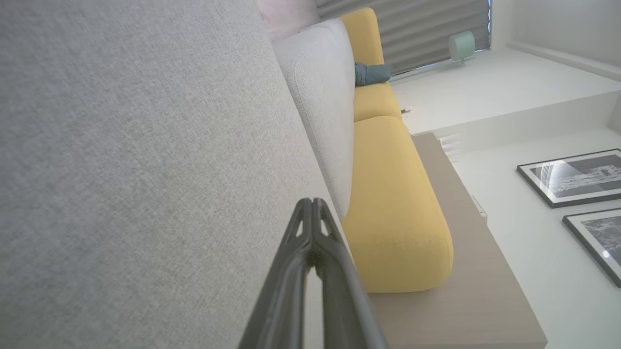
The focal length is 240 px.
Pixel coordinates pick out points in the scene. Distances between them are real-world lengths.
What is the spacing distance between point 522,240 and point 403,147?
80.8 centimetres

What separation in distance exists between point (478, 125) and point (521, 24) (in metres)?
2.328

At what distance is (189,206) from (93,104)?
7.6 cm

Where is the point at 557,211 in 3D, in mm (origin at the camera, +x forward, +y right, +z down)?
(1284, 1406, 147)

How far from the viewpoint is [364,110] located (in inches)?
69.58

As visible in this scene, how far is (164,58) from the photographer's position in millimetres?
157

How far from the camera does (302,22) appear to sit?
208.4cm

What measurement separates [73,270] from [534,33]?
4.197 meters

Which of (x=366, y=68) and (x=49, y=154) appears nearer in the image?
(x=49, y=154)

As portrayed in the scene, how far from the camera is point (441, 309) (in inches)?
33.27

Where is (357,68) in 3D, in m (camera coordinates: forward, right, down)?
(2.309, 0.465, -1.152)

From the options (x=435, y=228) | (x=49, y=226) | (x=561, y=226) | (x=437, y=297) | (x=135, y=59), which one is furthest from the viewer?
(x=561, y=226)

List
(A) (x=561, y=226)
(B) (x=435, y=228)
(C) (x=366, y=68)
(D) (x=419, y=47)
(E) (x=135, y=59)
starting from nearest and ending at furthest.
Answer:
(E) (x=135, y=59) → (B) (x=435, y=228) → (A) (x=561, y=226) → (C) (x=366, y=68) → (D) (x=419, y=47)

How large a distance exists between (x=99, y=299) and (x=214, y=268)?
71mm

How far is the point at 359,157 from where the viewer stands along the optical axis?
1262 mm

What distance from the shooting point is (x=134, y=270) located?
12.3cm

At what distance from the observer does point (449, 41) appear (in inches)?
110.95

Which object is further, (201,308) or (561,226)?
(561,226)

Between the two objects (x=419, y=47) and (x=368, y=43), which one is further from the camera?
(x=419, y=47)

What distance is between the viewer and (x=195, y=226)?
6.36 inches

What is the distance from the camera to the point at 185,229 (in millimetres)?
154

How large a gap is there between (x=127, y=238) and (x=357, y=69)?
2.533 meters

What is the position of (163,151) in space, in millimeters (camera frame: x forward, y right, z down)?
(147, -92, -21)
